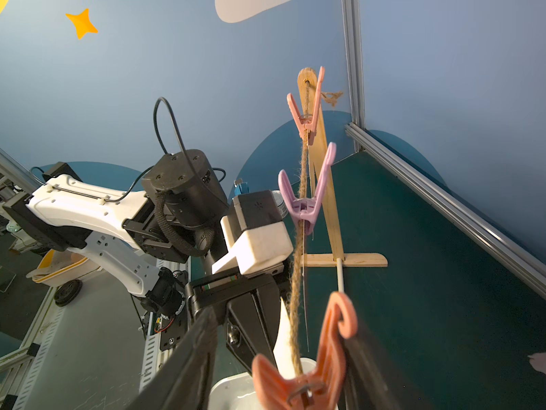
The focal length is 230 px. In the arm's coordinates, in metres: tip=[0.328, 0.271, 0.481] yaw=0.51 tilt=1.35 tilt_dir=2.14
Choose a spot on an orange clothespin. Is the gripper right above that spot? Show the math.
Orange clothespin: at (319, 369)
Going straight down, the gripper lands: below the picture
Offset right in the picture ≈ 0.016 m
Offset up in the picture ≈ -0.014 m, ignoring height (the point only appears above the landing spot because of the viewpoint)
Picture right, in the arm's axes = (cos(yaw), sin(yaw)) = (cos(0.51), sin(0.51)) = (0.873, 0.488)
Picture up, in the arm's axes = (-sin(yaw), cos(yaw)) = (-0.488, 0.873)
Move = offset right · picture right + offset up · picture up = 0.016 · (0.873, 0.488) + (-0.014) · (-0.488, 0.873) = (0.021, -0.004) m
Goal = tip + move = (0.328, 0.271) + (0.021, -0.004) = (0.349, 0.267) m
Distance to move = √(0.021² + (-0.004)²) = 0.021 m
Lined up (within 0.02 m)? 0.021 ≥ 0.02, so no
